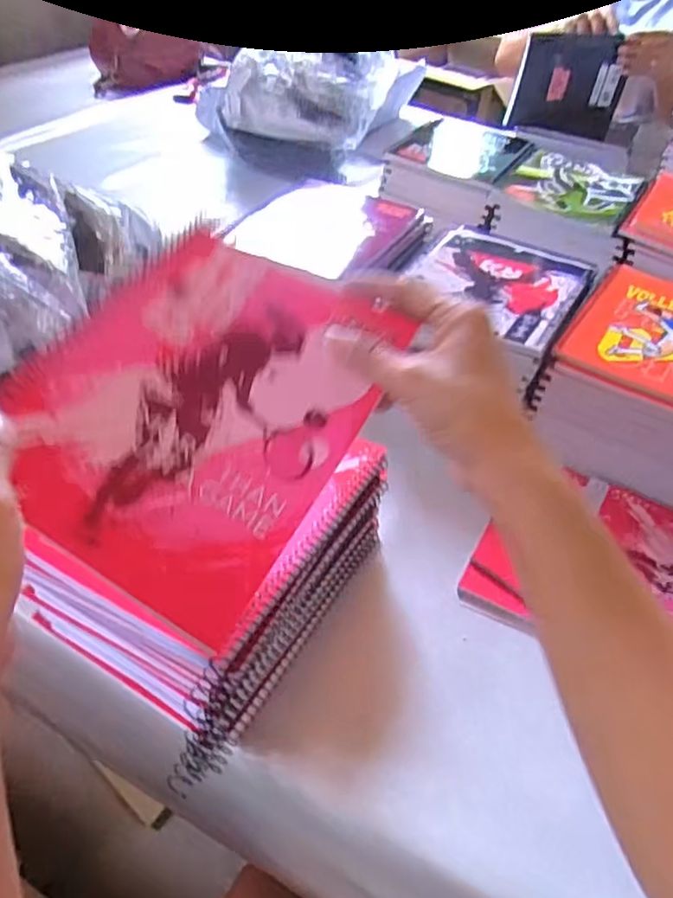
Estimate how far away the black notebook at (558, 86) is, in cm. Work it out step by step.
Opposite edges: (514, 86), (625, 86)
Physical size ≈ 18.4 cm
Size in the image = 625 - 514 = 111 px
Focal length ≈ 640 px
Depth = focal length * physical size / size in the image = 640 * 18.4 / 111 = 106.1 cm
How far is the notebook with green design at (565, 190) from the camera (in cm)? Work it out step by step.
Opposite edges: (509, 172), (631, 209)
Physical size ≈ 16.1 cm
Size in the image = sqrt((631 - 509)^2 + (209 - 172)^2) = 127 px
Depth = focal length * physical size / size in the image = 640 * 16.1 / 127 = 81.1 cm
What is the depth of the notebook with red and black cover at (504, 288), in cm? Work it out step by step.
Opposite edges: (446, 234), (565, 318)
Physical size ≈ 13.8 cm
Size in the image = sqrt((565 - 446)^2 + (318 - 234)^2) = 146 px
Depth = focal length * physical size / size in the image = 640 * 13.8 / 146 = 60.5 cm
